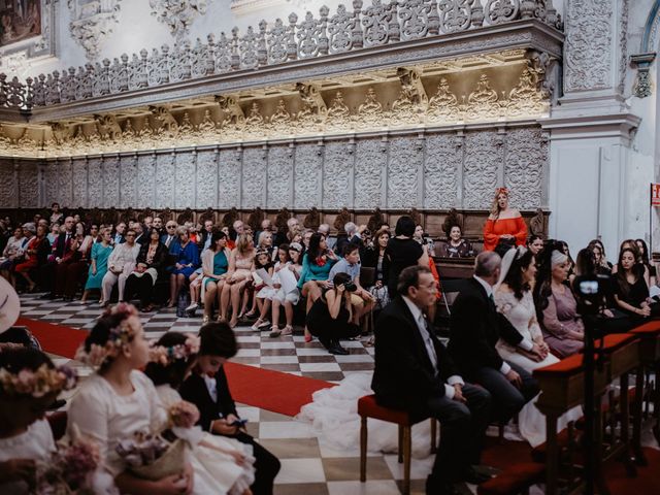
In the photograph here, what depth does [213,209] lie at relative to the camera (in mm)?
14109

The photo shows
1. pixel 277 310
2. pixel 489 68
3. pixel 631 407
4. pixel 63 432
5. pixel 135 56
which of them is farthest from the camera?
pixel 135 56

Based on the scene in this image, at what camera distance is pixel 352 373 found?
5859 millimetres

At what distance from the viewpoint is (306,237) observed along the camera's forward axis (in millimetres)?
10055

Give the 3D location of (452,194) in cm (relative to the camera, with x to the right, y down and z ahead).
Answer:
(209, -91, 1062)

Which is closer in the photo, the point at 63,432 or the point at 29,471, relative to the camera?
the point at 29,471

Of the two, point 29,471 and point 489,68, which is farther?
point 489,68

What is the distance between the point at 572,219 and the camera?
9242 millimetres

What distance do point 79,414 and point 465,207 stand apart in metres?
8.87

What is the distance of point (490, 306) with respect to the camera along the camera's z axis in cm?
420

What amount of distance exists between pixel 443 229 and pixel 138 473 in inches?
325

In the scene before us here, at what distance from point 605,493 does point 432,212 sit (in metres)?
7.72

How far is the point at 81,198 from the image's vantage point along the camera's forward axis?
1767cm

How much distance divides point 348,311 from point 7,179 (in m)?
14.6

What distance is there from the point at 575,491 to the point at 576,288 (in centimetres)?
110

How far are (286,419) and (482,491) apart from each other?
225 cm

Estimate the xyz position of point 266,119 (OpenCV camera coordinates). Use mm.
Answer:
(-1367, -2767, 13391)

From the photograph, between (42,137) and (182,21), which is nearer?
(182,21)

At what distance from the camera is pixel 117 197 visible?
1658 cm

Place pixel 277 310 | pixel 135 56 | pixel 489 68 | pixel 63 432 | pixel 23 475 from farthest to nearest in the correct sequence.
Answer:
pixel 135 56 → pixel 489 68 → pixel 277 310 → pixel 63 432 → pixel 23 475

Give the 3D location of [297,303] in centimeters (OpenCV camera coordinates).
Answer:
(-45, 78, 859)

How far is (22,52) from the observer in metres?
20.9

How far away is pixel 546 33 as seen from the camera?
29.2 ft
